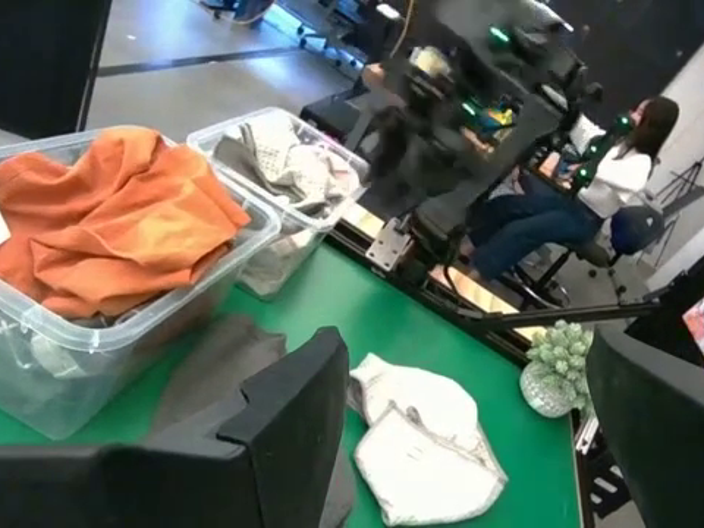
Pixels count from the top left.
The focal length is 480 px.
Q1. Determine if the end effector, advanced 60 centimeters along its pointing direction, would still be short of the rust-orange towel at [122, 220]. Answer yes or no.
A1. no

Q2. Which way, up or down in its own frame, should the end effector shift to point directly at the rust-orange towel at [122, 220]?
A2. Move down.

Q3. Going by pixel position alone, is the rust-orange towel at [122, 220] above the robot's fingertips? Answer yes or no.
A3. Yes.

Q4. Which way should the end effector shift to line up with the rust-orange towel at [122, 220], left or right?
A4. Left, judging by the image.

